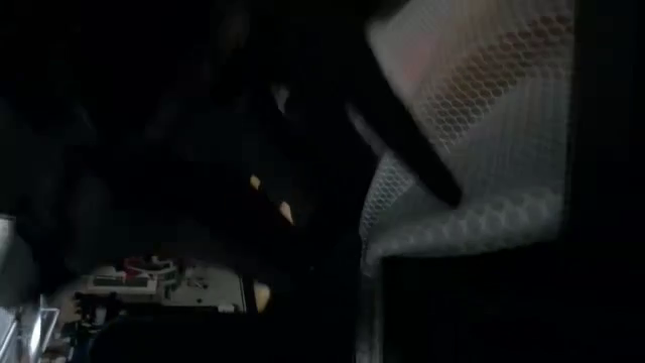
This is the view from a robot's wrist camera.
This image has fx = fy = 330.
(1) Which is more close to camera, the point at (462, 192) or the point at (216, 252)?
(A) the point at (216, 252) (B) the point at (462, 192)
Solution: B
(2) Range to the point at (361, 113)?
(A) 3 in (B) 2 in
Solution: A
(3) How far back from the lens is the point at (406, 160)?
Solution: 4 in
(4) What distance is the point at (450, 124) from the camera at?
(A) 2 in (B) 4 in
Solution: B
(5) Along the viewing direction, how far away is the point at (130, 234)?
(A) 6 in (B) 9 in (C) 3 in (D) 4 in
Solution: D
(6) Find the distance between the point at (257, 264) and the camera.
(A) 14 in (B) 8 in (C) 24 in (D) 4 in
Solution: D
